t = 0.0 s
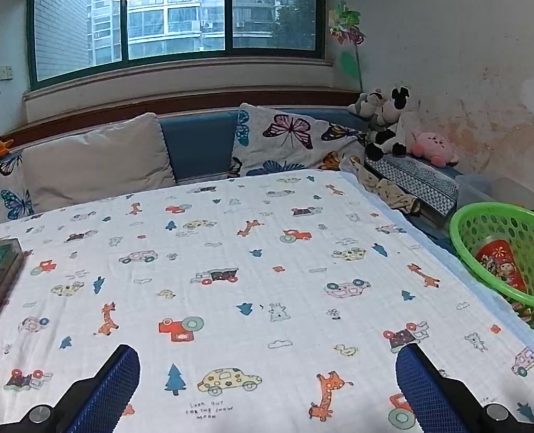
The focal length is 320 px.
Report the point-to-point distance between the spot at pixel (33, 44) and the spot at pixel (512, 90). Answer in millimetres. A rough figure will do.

2618 millimeters.

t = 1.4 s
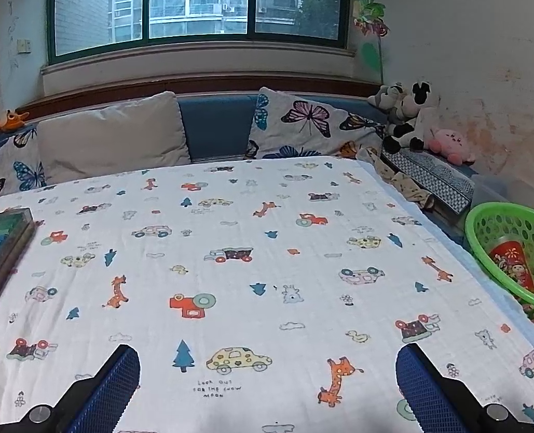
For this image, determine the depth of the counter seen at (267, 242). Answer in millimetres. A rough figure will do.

397 millimeters.

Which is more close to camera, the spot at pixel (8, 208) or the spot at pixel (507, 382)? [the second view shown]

The spot at pixel (507, 382).

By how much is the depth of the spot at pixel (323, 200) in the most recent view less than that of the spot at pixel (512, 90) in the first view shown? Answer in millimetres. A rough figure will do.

357 millimeters.

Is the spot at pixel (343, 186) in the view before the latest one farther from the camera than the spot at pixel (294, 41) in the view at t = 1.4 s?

No.

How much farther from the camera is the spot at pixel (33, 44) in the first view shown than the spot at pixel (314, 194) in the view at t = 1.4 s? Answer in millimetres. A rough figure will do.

954 millimeters.

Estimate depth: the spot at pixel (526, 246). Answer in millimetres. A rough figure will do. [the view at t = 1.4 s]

460 millimeters.

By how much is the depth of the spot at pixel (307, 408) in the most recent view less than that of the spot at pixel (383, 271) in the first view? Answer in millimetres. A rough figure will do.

174 millimeters.

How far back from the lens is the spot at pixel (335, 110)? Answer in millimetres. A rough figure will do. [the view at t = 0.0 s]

1533 millimeters.

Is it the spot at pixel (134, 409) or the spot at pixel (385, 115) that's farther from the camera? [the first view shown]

The spot at pixel (385, 115).

